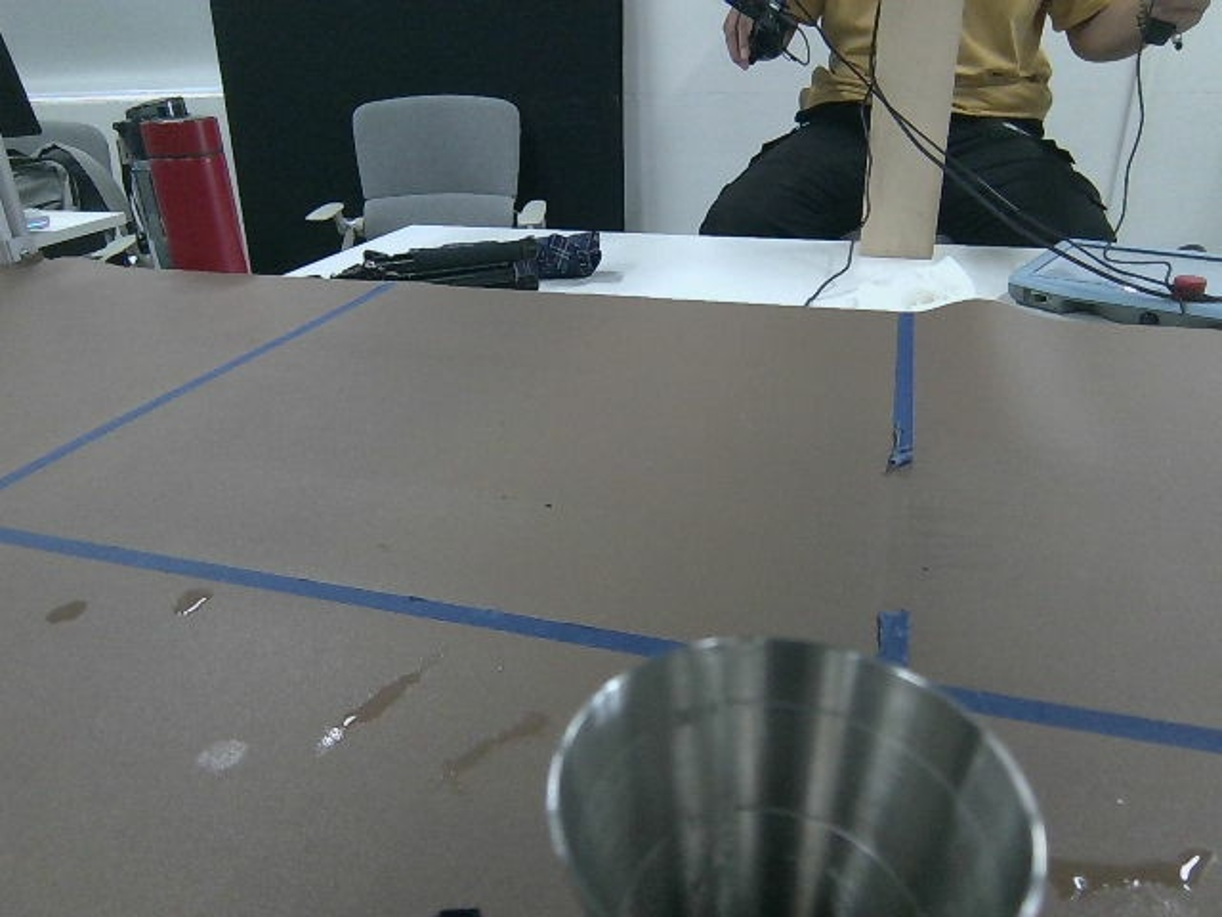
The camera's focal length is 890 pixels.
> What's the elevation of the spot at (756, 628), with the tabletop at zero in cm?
0
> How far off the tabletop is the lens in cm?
19
